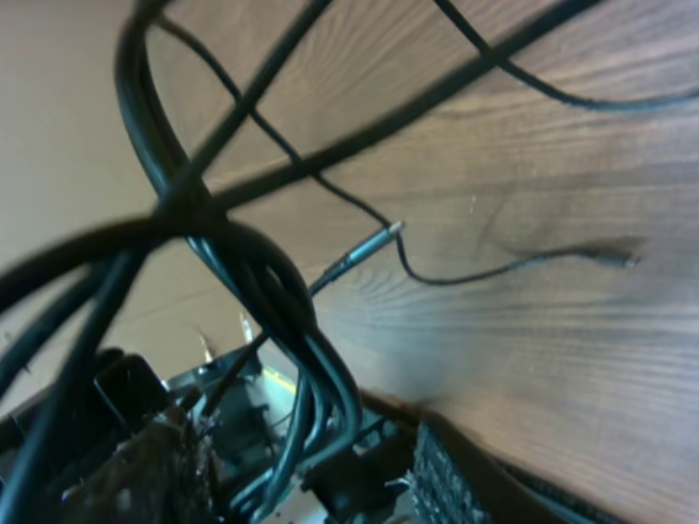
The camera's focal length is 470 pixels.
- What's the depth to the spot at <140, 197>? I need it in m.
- Depth: 0.931 m.
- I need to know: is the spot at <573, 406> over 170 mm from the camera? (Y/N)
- Y
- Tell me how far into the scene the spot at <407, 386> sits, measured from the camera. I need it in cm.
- Roughly 61.3 cm.
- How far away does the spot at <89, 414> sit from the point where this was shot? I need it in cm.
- Roughly 17.6 cm.
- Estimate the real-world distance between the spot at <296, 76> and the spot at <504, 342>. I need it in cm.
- I get 39.0 cm.
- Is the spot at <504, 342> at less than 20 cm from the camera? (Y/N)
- N
